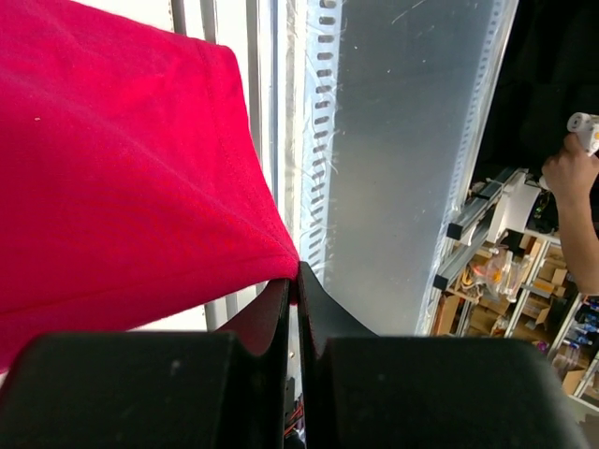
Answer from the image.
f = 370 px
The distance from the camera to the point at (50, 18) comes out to 5.3 inches.
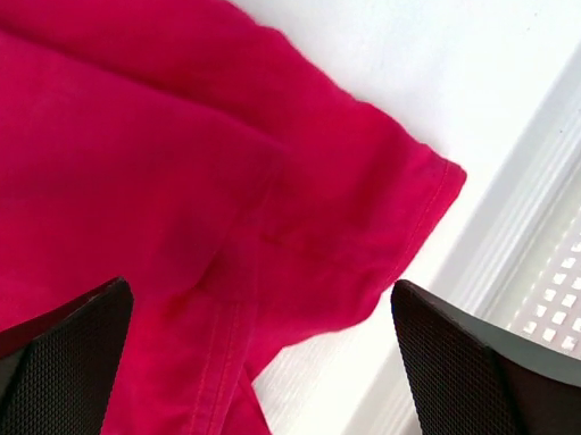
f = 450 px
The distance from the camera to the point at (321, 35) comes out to 7.9 inches.
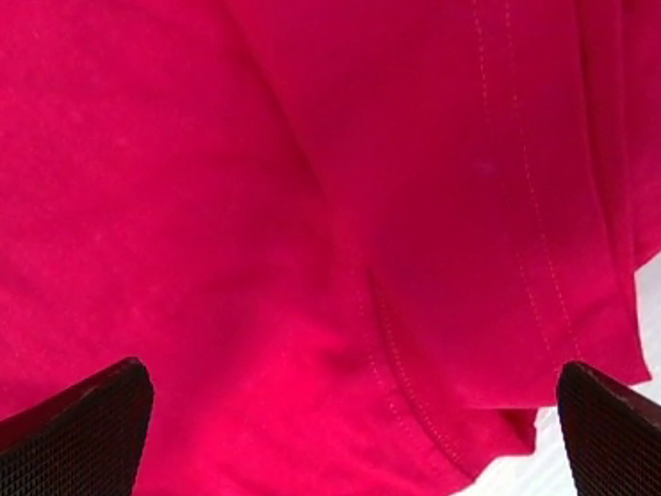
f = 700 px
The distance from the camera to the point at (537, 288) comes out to 7.0 inches.
